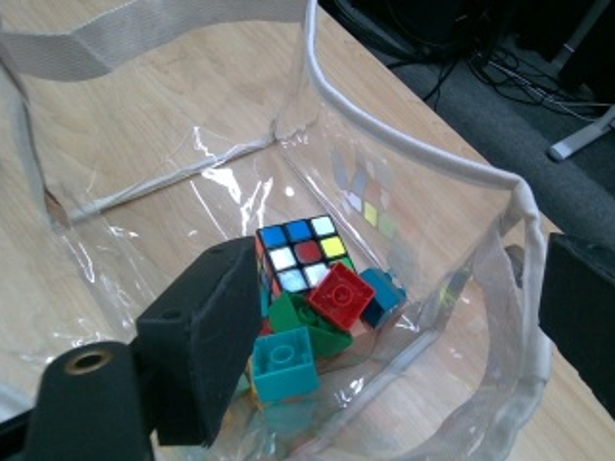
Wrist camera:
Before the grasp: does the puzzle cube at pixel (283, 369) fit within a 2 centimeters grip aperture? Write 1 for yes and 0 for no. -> 0
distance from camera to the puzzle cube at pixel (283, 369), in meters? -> 0.214 meters from the camera.
